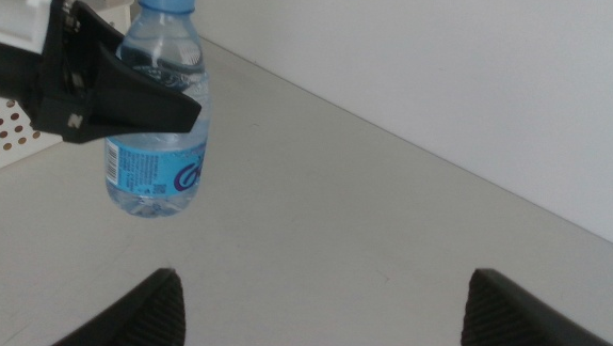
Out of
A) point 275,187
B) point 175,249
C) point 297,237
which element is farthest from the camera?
point 275,187

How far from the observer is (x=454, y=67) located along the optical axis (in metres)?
0.54

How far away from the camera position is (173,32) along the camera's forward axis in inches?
10.61

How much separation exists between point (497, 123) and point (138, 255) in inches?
15.94

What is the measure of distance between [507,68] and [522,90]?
27 millimetres

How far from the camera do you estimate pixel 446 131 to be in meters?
0.59

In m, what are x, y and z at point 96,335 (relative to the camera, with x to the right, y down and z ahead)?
(-0.037, 0.028, 0.083)

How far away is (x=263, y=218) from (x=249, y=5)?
34.1cm

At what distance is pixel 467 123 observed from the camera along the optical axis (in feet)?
1.86

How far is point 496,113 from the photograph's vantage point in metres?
0.54

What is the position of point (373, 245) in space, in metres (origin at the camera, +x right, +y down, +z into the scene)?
(0.067, 0.072, 0.482)

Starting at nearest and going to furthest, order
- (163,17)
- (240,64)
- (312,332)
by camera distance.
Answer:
(163,17)
(312,332)
(240,64)

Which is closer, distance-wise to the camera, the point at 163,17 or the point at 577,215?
the point at 163,17

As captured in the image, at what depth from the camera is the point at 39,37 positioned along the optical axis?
0.751 ft

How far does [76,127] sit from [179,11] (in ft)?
0.29

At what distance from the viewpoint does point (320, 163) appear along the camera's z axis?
0.58 m

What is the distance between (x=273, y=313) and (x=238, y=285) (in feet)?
0.14

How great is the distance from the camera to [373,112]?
0.64 m

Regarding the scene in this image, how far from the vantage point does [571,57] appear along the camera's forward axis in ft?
1.54

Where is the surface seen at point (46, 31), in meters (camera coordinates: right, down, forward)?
(-0.125, -0.068, 0.230)

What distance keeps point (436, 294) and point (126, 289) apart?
27.4 centimetres

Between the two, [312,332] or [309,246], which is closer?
[312,332]
